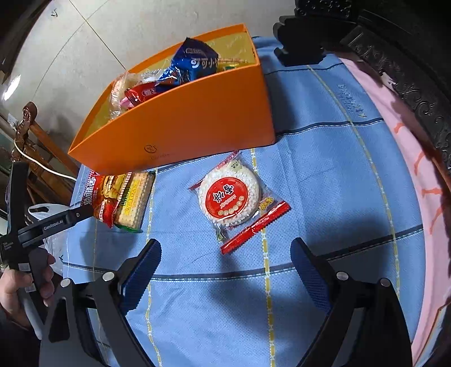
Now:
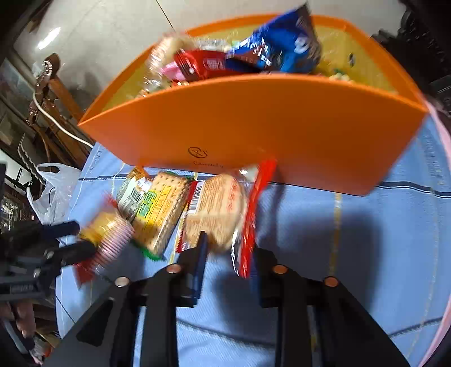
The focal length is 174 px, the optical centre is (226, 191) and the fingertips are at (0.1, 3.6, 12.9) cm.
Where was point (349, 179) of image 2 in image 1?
[255, 136]
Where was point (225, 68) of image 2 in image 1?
[156, 92]
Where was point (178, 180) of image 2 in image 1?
[142, 174]
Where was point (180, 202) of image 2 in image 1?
[146, 188]
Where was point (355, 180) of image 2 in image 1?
[258, 136]
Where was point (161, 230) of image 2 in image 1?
[136, 210]
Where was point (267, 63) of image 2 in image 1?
[182, 80]
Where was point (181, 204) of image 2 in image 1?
[147, 189]
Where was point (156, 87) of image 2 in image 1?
[118, 115]
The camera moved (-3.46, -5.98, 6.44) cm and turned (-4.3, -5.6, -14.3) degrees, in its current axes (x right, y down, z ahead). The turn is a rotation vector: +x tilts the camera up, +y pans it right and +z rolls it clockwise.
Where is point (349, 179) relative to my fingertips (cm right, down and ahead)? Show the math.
Match in image 1: (255, 136)
Lens distortion: too large to triangulate
Depth by eye: about 11.6 cm
Right of the camera: about 10.1 cm
Down from the camera: about -1.0 cm
Offset = (right, down, depth) - fingertips = (10.1, -1.0, 11.6) - (0.1, 3.6, 12.9) = (10.0, -4.6, -1.3) cm
Between the fingers? no
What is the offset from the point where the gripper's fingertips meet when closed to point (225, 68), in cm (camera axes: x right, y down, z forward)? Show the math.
Match in image 1: (156, 92)
Lens distortion: too large to triangulate
Depth by eye: about 12.2 cm
Right of the camera: about -0.1 cm
Down from the camera: about -10.6 cm
Offset = (right, down, depth) - fingertips = (-0.1, -10.6, 12.2) - (0.1, 3.6, 12.9) = (-0.2, -14.2, -0.7) cm
Between the fingers? no
